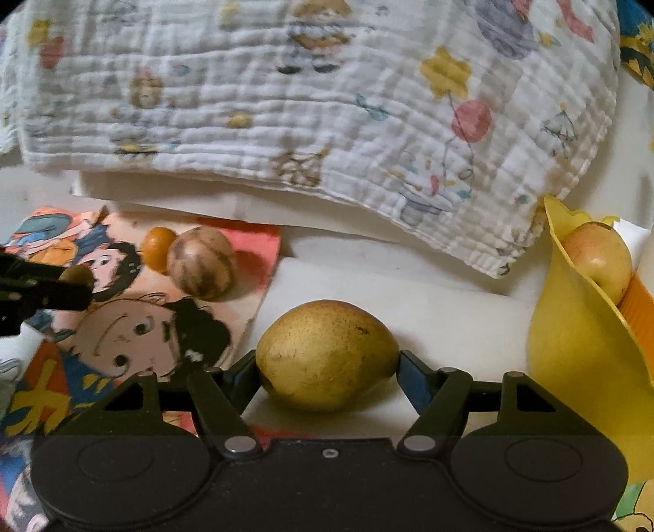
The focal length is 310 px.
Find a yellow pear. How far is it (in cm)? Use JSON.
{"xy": [327, 354], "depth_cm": 11.3}
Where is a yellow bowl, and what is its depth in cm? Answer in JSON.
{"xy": [572, 348], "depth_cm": 11.4}
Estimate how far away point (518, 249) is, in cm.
19.1
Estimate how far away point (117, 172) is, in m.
0.20
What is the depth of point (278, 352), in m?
0.12
